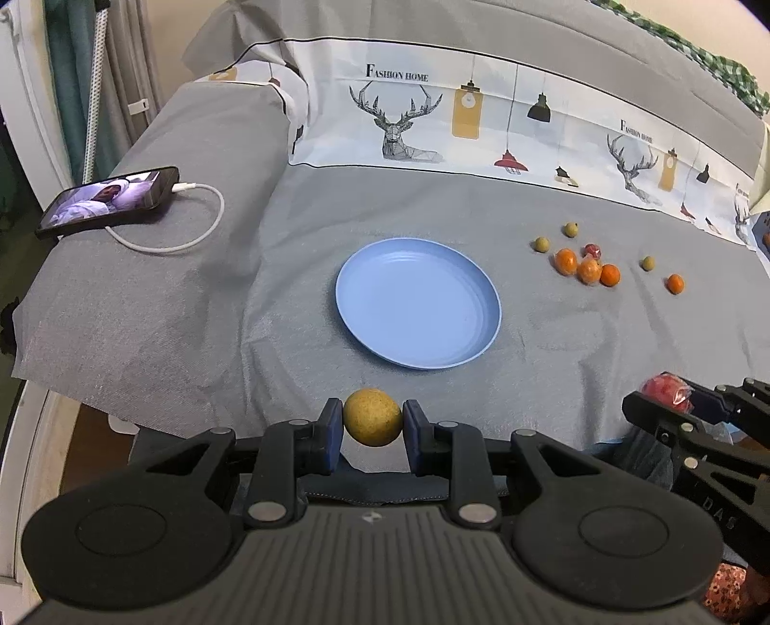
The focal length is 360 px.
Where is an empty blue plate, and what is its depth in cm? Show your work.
Location: (417, 303)
Edge pixels: (338, 274), (497, 334)
Size in the image = sqrt((497 - 338)**2 + (334 - 274)**2) = 170 px
True size ~ 20.1 cm
Depth = focal length * true size / size in the image = 360 * 20.1 / 170 = 42.6 cm
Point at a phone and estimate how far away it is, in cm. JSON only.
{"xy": [109, 198], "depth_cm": 26.0}
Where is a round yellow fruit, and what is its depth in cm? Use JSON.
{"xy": [373, 417], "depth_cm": 13.3}
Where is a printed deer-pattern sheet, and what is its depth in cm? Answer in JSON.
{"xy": [481, 125], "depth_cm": 67.1}
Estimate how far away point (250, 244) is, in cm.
41.8
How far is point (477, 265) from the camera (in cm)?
45.7
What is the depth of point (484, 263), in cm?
49.8
